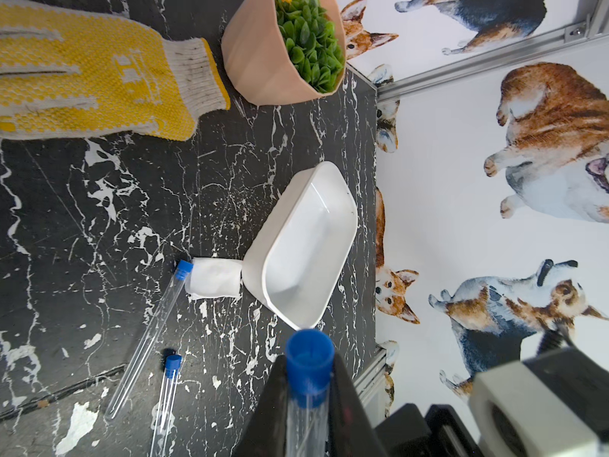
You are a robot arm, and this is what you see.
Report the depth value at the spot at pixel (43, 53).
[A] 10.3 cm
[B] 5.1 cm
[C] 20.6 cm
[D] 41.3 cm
C
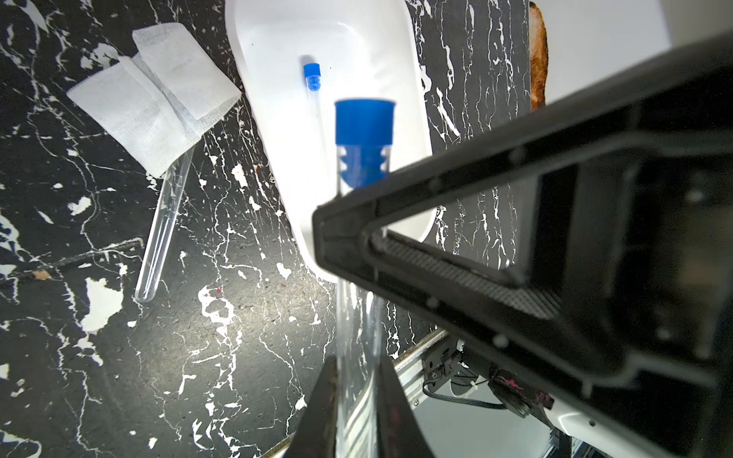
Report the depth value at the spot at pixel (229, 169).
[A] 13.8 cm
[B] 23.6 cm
B
